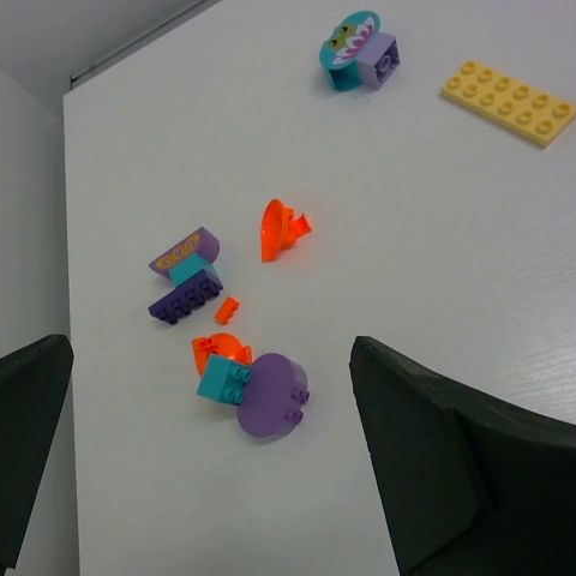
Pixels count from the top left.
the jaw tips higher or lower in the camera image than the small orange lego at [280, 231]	lower
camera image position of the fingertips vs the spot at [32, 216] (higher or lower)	lower
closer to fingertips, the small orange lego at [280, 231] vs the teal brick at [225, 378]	the teal brick
